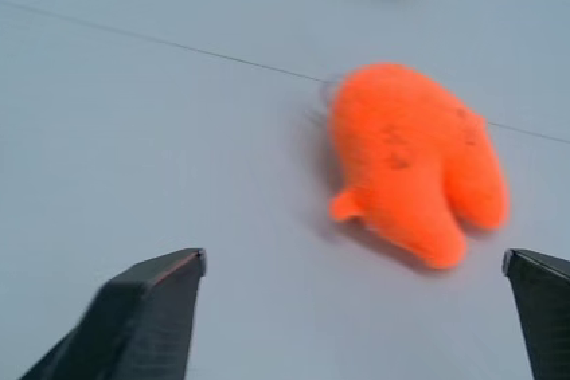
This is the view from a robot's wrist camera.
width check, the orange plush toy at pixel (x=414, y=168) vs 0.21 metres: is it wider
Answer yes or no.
no
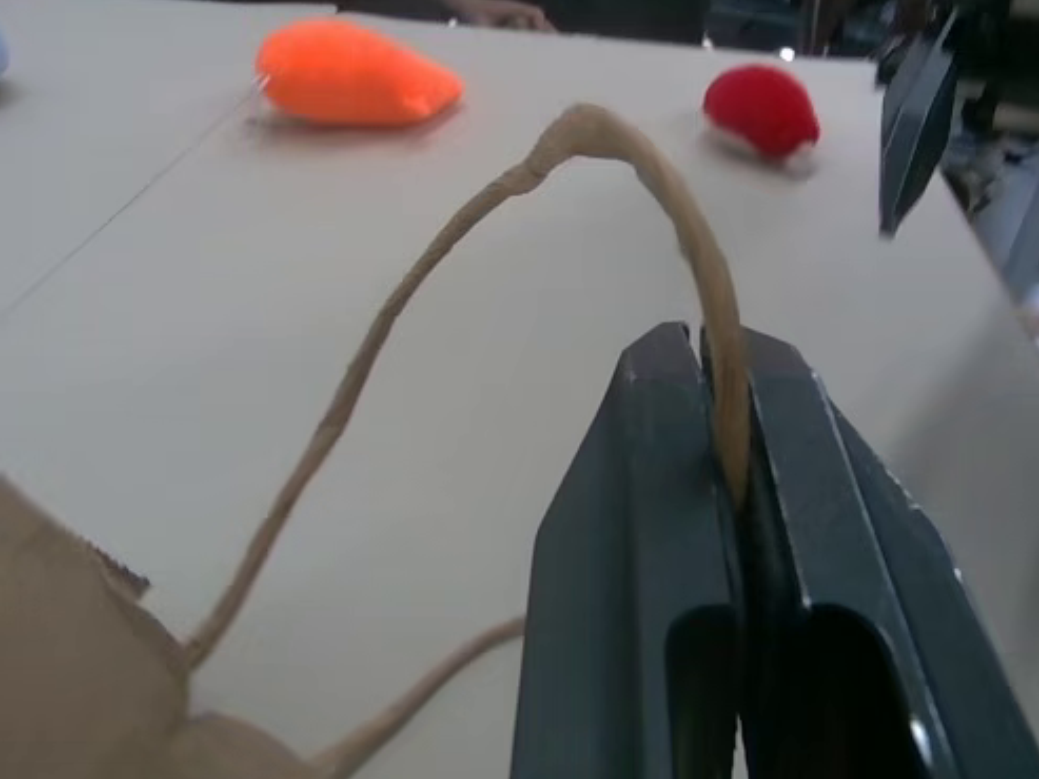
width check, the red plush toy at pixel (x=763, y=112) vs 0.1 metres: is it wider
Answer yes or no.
no
